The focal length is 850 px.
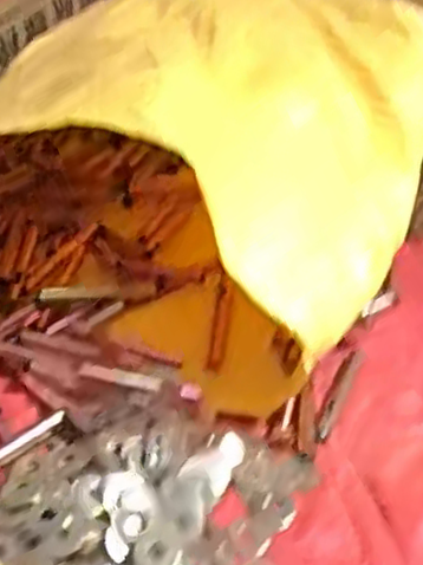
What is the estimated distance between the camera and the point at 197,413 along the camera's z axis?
21.74 inches

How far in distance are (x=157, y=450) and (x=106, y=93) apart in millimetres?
253

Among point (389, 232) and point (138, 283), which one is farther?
point (389, 232)

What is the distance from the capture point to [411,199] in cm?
77.4

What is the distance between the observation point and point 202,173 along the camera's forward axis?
533 millimetres

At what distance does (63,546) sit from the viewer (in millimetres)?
466

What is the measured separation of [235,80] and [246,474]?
1.136 ft

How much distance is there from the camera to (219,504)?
495 mm

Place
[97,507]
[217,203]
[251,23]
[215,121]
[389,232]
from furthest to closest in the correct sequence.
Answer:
[251,23] > [389,232] > [215,121] > [217,203] > [97,507]

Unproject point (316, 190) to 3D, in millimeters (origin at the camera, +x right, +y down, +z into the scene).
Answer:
(81, -71, 675)

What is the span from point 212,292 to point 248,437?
0.405 feet

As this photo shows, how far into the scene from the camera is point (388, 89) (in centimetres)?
85.1

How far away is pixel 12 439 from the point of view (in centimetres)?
52.1

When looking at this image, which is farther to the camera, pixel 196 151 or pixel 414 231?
pixel 414 231

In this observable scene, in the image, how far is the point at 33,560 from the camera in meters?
0.461

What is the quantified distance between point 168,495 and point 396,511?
0.136 metres

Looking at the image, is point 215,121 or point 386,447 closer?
point 386,447

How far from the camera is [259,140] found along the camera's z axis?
654mm

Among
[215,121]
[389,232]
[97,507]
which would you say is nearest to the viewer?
[97,507]

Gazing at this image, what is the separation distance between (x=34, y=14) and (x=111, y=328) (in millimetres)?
493

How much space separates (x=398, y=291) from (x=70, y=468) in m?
0.306

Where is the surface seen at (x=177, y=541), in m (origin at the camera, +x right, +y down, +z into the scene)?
(-0.019, 0.144, 0.468)

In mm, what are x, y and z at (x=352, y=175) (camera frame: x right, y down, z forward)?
(120, -91, 739)
